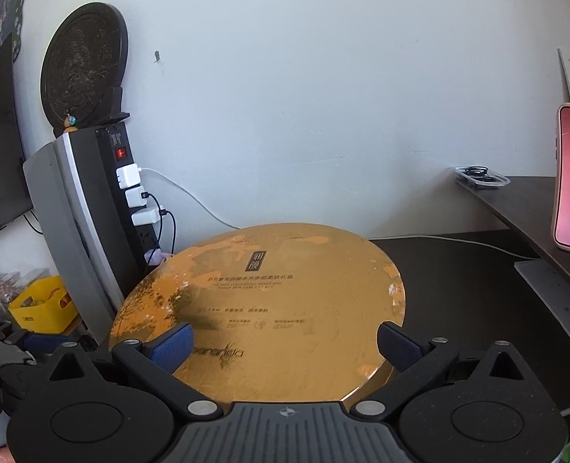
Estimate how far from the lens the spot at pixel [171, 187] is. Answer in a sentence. The camera is 659 millimetres from the spot at pixel [171, 187].
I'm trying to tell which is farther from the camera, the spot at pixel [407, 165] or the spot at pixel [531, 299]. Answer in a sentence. My answer is the spot at pixel [407, 165].
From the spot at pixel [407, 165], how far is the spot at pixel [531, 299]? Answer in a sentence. That's roughly 349 millimetres.
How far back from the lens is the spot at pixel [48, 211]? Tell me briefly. Around 501 millimetres.
